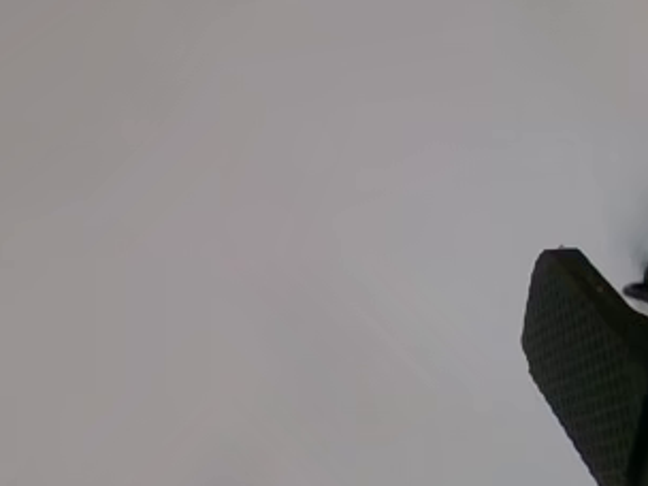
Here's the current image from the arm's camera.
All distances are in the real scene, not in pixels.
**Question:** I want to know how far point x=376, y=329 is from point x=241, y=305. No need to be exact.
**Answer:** About 45mm.

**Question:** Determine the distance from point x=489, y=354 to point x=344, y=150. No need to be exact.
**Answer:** About 85mm.

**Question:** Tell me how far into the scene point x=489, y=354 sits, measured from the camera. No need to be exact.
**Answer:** About 314mm.

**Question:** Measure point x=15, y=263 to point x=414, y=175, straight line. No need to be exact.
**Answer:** About 142mm.

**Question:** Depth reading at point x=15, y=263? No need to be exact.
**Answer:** About 315mm.

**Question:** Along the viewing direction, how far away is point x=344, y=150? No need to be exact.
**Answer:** About 331mm.

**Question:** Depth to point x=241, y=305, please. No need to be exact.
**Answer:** About 316mm.

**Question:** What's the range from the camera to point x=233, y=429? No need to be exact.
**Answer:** About 304mm.

